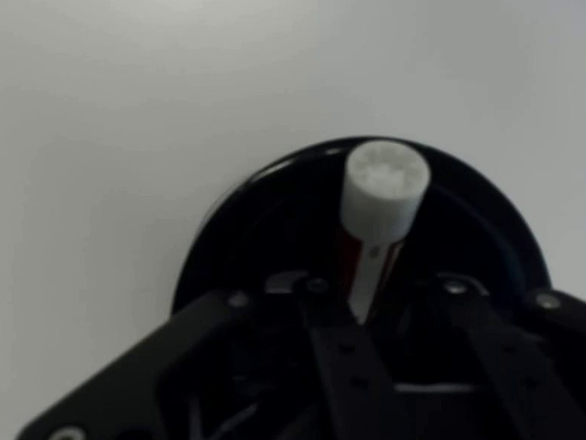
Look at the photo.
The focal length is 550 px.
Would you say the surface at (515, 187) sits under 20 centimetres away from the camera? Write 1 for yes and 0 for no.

0

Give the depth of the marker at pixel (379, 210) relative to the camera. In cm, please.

Close to 12.5 centimetres.

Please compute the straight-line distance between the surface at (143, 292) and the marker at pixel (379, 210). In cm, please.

12.4 centimetres

